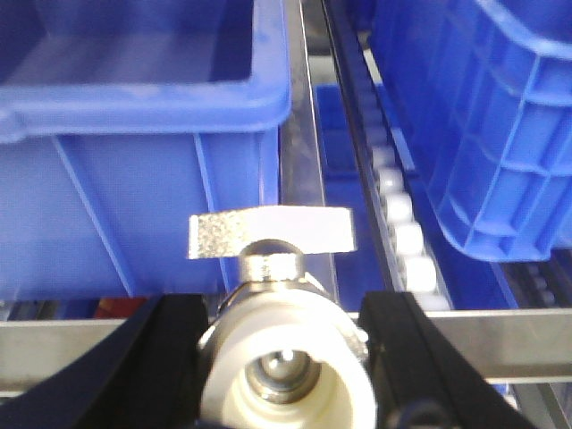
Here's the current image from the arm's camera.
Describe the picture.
A gripper with a shiny metal and white part in the middle is held over blue plastic bins and metal rails with a row of white rollers.
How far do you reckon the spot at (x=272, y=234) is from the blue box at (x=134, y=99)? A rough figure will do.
I'd say 5 in.
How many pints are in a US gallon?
There are 8 pints in a US gallon.
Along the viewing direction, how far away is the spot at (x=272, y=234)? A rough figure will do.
Maybe 4 in.
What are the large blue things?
Plastic bins
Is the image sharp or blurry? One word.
Blurry
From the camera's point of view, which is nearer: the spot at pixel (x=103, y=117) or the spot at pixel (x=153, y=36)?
The spot at pixel (x=103, y=117) is closer to the camera.
